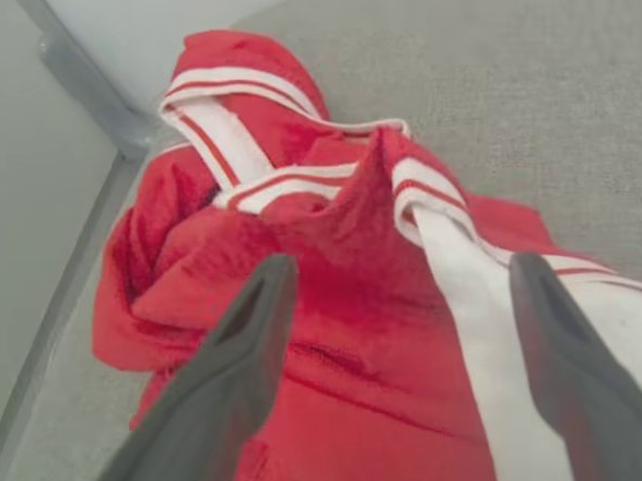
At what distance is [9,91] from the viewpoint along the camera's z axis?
0.631 m

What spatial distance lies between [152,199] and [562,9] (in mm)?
238

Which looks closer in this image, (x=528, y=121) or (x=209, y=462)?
(x=209, y=462)

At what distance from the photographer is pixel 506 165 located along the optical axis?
23.1 cm

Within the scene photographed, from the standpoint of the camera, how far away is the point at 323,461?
152 mm

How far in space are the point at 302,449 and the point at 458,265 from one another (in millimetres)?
70

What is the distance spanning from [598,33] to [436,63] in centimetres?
8.8

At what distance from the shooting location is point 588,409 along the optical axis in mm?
65

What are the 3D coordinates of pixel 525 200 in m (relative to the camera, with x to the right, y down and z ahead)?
(0.087, -0.017, 0.219)

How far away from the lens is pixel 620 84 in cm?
23.6

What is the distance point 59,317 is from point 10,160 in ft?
0.628

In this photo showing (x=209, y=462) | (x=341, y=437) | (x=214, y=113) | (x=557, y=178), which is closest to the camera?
(x=209, y=462)

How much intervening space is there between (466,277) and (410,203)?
0.023 meters

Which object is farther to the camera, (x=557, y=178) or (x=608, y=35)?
(x=608, y=35)

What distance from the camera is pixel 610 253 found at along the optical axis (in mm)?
194

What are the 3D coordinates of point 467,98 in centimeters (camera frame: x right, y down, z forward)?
(7.4, -7.2, 26.2)

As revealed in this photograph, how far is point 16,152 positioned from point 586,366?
2.260 feet

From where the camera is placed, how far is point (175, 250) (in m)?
0.212

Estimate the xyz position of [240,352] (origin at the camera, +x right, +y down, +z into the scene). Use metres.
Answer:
(-0.012, 0.017, 0.084)

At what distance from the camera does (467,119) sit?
254 mm

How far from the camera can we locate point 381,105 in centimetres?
28.1

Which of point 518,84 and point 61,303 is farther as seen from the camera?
point 61,303

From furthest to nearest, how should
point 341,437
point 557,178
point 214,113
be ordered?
point 214,113, point 557,178, point 341,437
